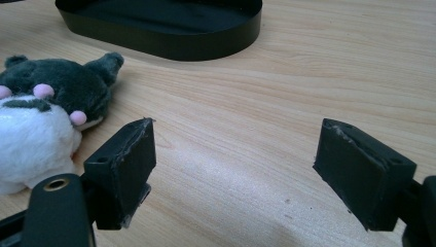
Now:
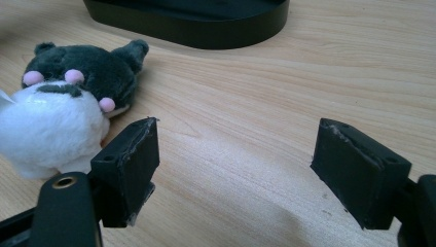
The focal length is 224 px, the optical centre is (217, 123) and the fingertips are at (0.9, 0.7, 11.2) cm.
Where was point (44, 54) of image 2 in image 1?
[13, 68]
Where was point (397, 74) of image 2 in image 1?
[357, 84]
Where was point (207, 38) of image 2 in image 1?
[182, 50]
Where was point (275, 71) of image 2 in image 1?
[246, 82]
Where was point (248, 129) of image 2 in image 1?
[217, 138]
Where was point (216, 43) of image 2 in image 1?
[192, 55]
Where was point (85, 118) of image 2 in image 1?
[54, 132]
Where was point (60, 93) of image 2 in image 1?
[27, 107]
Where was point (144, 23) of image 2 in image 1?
[120, 35]
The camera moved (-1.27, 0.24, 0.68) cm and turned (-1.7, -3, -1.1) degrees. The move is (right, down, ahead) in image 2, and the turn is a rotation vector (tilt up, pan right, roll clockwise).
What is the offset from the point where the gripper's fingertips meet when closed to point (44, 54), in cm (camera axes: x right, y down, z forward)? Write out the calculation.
In image 1: (13, 68)
Lens distortion: small
Corrected for the turn = (13, 68) rotated by (1.7, 3, 1.1) degrees = (33, 60)
Shift in x = 33 - 44 = -11 px
Pixels from centre = 33 - 217 = -184 px
Depth = (focal length × move right - pixels from centre × move ahead) / shift = (224 × (-1.27) - (-184) × 0.68) / (-11) = (-284.48 - (-125.12)) / (-11) = -159.36 / (-11) = 14.5 cm
Right of the camera = (x - centre x) × depth / focal length = (44 - 217) × 14.5 / 224 = -11.2 cm
Down from the camera = (y - centre y) × depth / focal length = (54 - 123) × 14.5 / 224 = -4.5 cm
From the fingertips = (right, down, depth) - fingertips = (-11.2, -4.5, 14.5) - (0.9, 0.7, 11.2) = (-12.1, -5.2, 3.3) cm
Between the fingers? no
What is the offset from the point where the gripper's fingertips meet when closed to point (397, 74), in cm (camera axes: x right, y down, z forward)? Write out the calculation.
In image 1: (357, 84)
Lens distortion: small
Corrected for the turn = (357, 84) rotated by (1.7, 3, 1.1) degrees = (376, 79)
Shift in x = 376 - 397 = -21 px
Pixels from centre = 376 - 217 = 159 px
Depth = (focal length × move right - pixels from centre × move ahead) / shift = (224 × (-1.27) - 159 × 0.68) / (-21) = (-284.48 - 108.12) / (-21) = -392.6 / (-21) = 18.7 cm
Right of the camera ≈ 15.2 cm
Down from the camera ≈ -4.1 cm
From the fingertips = (right, down, depth) - fingertips = (15.2, -4.1, 18.7) - (0.9, 0.7, 11.2) = (14.3, -4.8, 7.5) cm
Between the fingers? no
